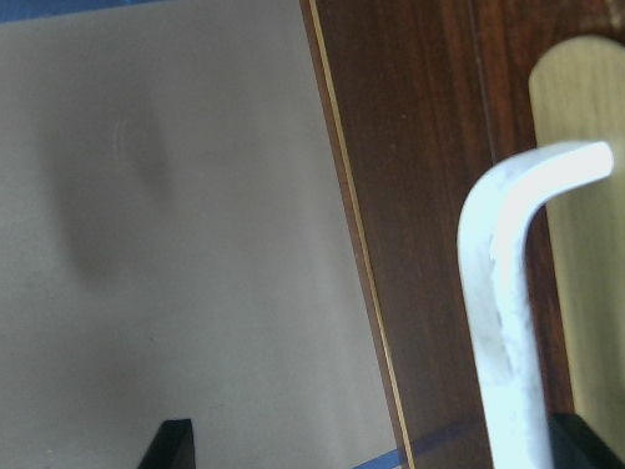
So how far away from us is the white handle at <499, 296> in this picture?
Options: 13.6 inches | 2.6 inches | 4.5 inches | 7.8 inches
4.5 inches
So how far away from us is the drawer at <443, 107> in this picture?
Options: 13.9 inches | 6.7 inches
6.7 inches
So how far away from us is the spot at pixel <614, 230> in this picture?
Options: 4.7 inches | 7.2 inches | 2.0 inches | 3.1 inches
4.7 inches
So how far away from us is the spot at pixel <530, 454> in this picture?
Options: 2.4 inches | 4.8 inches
4.8 inches
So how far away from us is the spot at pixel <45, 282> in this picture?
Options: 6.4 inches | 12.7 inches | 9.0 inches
9.0 inches
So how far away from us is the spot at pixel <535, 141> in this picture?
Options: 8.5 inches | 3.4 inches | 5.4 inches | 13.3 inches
5.4 inches
